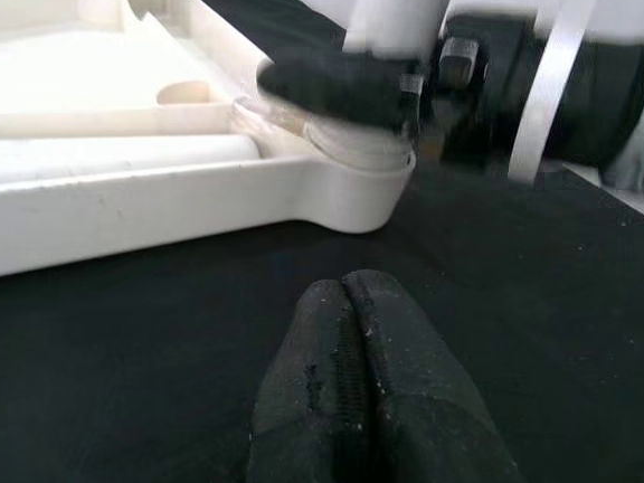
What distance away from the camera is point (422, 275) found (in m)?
0.23

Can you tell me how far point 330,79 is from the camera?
177 mm

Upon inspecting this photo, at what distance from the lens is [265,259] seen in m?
0.21

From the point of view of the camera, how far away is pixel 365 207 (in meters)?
0.23

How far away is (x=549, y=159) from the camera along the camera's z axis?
0.573 feet

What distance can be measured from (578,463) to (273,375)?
0.522 ft

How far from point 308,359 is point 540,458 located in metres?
0.15

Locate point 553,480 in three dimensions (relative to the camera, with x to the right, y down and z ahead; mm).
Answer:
(82, 84, 164)

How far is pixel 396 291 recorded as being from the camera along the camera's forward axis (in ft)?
0.27

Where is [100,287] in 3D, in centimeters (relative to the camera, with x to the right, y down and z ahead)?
(-8.7, 1.8, 18.0)

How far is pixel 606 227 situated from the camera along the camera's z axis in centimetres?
32.7

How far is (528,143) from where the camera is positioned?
0.17m

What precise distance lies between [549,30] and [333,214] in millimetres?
119

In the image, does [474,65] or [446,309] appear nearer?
[474,65]

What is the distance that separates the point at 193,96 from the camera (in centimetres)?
25.0

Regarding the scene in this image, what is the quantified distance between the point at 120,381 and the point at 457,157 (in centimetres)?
15.1

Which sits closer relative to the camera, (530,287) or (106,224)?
(106,224)

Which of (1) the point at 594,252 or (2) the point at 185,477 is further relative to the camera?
(1) the point at 594,252

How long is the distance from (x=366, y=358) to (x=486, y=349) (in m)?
0.15

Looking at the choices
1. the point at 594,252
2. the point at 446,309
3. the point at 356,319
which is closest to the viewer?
the point at 356,319

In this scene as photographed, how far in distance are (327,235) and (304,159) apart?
46mm

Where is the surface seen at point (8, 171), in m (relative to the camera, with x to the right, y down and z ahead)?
(-0.111, -0.025, 0.162)

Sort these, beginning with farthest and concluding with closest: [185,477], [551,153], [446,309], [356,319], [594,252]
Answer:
1. [594,252]
2. [446,309]
3. [551,153]
4. [185,477]
5. [356,319]
